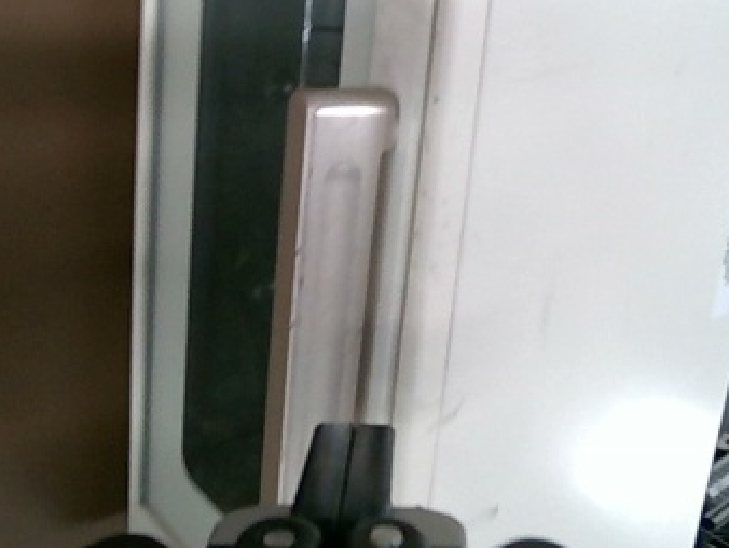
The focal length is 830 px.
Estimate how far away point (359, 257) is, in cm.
22.3
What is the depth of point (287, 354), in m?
0.220
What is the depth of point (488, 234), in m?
0.232
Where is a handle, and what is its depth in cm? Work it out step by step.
Pixel: (344, 132)
Opposite edges: (277, 293), (367, 300)
Size in the image = √((367 − 277)² + (300 − 293)²) = 90 px
True size ≈ 2.5 cm
Distance = focal length × true size / size in the image = 830 × 2.5 / 90 = 23.1 cm
